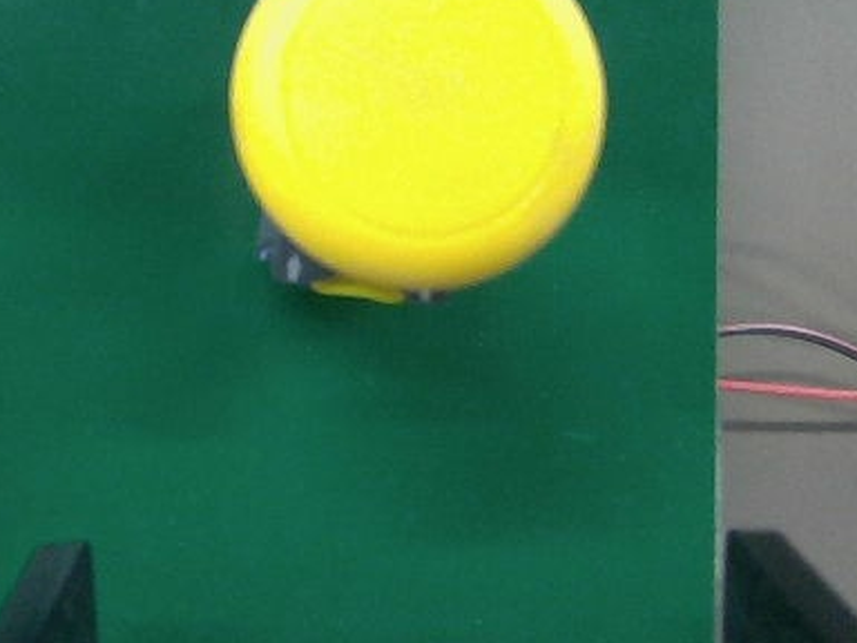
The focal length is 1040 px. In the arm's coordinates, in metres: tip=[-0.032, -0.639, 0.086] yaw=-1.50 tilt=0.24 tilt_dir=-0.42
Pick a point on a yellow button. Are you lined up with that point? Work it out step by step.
Yellow button: at (418, 72)
Where the gripper would land: (394, 547)
Offset right in the picture ≈ -0.005 m (measured parallel to the ground, though from here the point appears right of the landing spot)
Offset up in the picture ≈ 0.067 m
Picture right, in the arm's axes = (cos(yaw), sin(yaw)) = (cos(-1.50), sin(-1.50)) = (0.071, -0.997)
Picture up, in the arm's axes = (-sin(yaw), cos(yaw)) = (0.997, 0.071)
Move = offset right × picture right + offset up × picture up = -0.005 × (0.071, -0.997) + 0.067 × (0.997, 0.071) = (0.066, 0.010) m
New position = tip + move = (-0.032, -0.639) + (0.066, 0.010) = (0.034, -0.629) m
Distance to move = √(0.066² + 0.010²) = 0.067 m
Lined up (within 0.02 m)? 0.067 ≥ 0.02, so no
